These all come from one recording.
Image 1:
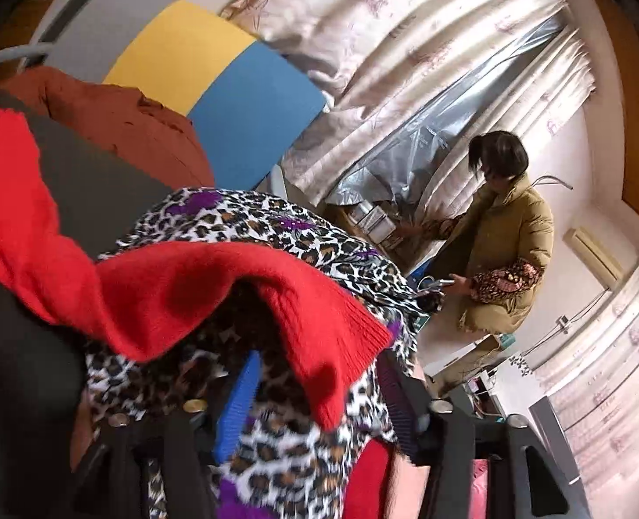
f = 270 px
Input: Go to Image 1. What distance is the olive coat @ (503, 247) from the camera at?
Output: I'd estimate 0.77 m.
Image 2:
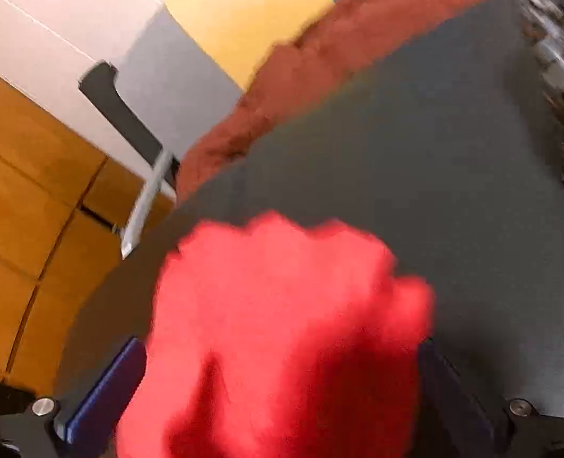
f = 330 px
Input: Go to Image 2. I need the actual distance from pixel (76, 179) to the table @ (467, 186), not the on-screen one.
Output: approx 1.55 m
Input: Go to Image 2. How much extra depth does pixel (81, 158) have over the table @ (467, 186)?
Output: That's about 1.17 m.
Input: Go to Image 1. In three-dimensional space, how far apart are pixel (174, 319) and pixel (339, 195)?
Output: roughly 1.13 m
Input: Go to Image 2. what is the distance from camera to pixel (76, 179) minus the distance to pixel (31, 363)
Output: 0.46 m, approximately.
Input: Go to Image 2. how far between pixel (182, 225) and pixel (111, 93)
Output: Roughly 0.94 m.
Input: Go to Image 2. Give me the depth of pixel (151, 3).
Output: Close to 0.92 m.
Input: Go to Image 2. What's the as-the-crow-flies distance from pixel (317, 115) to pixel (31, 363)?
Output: About 1.19 m.
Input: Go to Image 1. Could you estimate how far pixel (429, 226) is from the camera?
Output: I'd estimate 1.33 m.
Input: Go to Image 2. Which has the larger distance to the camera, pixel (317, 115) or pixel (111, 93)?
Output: I'd go with pixel (111, 93).
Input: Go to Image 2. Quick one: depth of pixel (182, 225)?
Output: That's 0.51 m.
